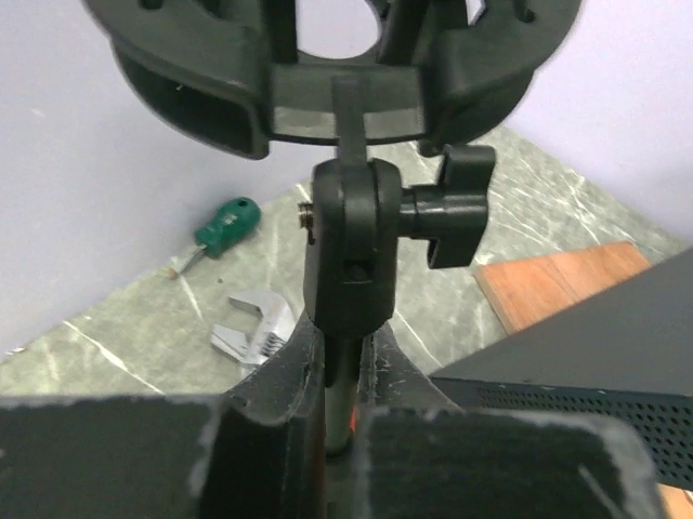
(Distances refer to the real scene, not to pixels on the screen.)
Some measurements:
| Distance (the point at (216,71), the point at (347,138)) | 1 in |
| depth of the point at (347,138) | 3 in |
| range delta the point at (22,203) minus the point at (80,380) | -2 in |
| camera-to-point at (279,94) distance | 4 in |
